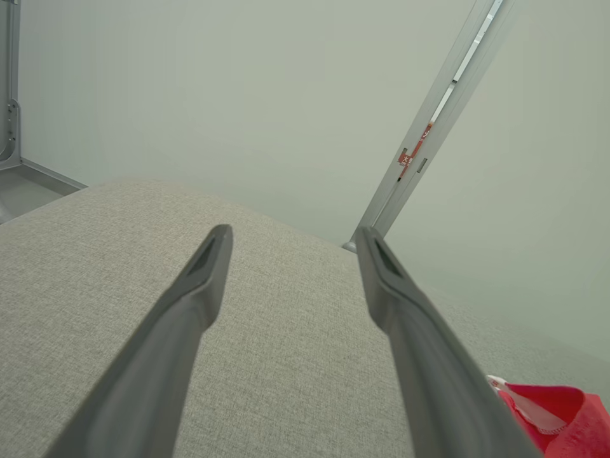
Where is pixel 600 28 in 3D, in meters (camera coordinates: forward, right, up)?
(0.558, 0.548, 0.370)

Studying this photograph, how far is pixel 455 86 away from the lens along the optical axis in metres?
0.63

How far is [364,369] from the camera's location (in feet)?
0.93

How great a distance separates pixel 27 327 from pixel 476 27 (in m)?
0.80

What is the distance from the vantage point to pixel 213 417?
204 millimetres

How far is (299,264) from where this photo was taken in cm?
38.6

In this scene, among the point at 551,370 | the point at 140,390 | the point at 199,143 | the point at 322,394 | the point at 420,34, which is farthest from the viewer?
the point at 199,143

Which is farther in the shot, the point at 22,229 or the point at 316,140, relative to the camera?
the point at 316,140

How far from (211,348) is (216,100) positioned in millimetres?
621

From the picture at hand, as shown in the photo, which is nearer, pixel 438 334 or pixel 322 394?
pixel 438 334

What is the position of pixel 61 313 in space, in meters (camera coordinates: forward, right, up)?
(0.224, -0.185, -0.065)

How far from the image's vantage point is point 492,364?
360 millimetres

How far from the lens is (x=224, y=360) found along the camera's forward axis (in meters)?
0.24

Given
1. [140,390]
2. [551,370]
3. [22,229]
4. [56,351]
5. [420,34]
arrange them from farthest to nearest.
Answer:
1. [420,34]
2. [551,370]
3. [22,229]
4. [56,351]
5. [140,390]

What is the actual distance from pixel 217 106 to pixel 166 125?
14.9cm

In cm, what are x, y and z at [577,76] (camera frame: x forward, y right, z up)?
(59.5, 52.6, 29.5)

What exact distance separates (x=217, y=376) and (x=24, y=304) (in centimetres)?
15.7

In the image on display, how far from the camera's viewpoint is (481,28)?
59.0 centimetres

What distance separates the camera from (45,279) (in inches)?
9.56

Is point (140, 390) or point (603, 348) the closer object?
point (140, 390)

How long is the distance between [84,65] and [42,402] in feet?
2.75

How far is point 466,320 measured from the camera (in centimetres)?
43.2

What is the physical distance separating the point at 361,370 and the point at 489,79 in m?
0.63
